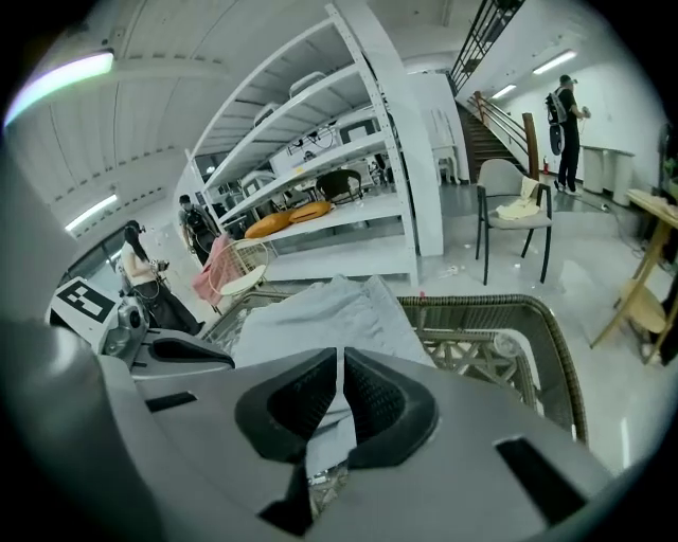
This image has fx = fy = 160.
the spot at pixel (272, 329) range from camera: 250 mm.
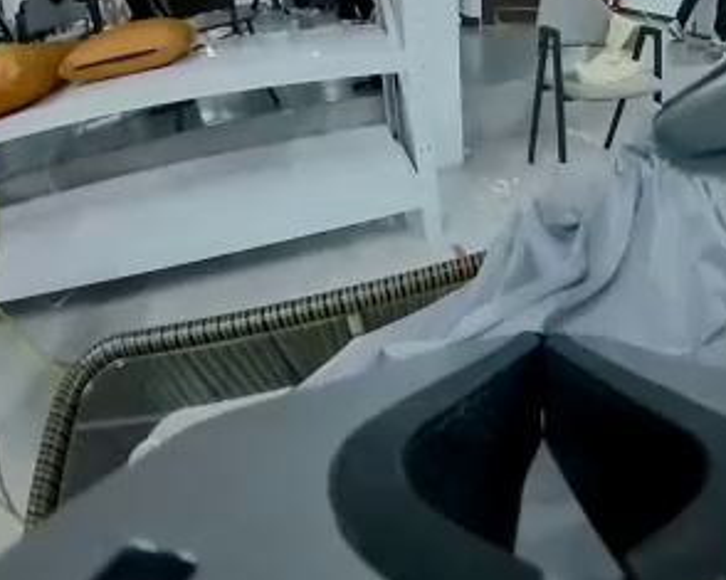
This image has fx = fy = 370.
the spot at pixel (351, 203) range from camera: 1170 mm.
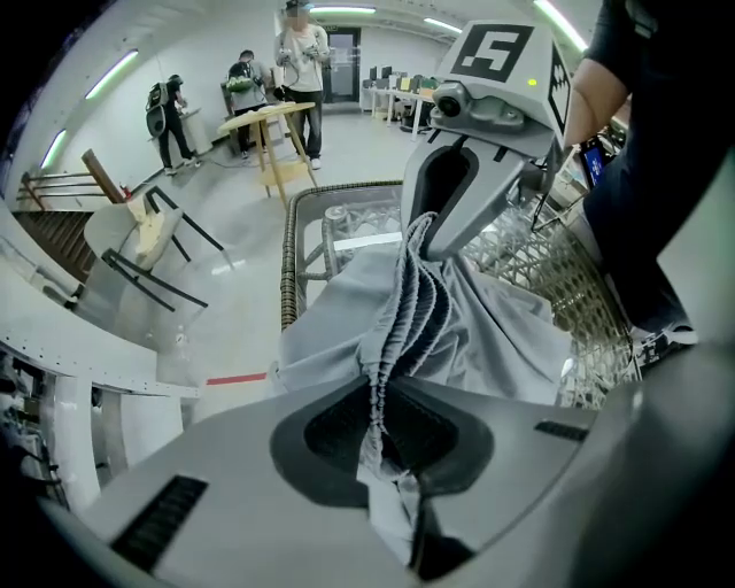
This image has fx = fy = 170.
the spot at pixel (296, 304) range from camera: 165 mm.
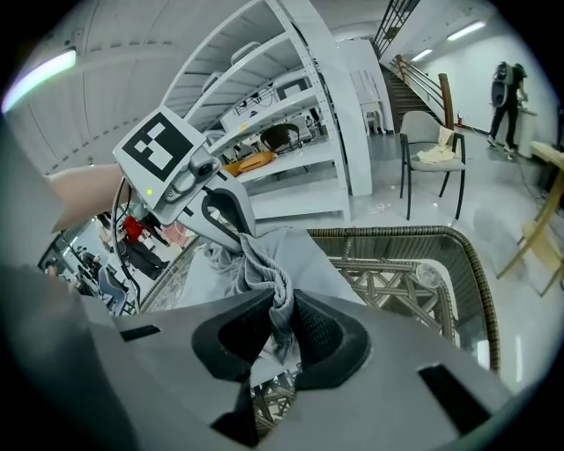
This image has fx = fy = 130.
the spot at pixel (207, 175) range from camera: 145 mm.
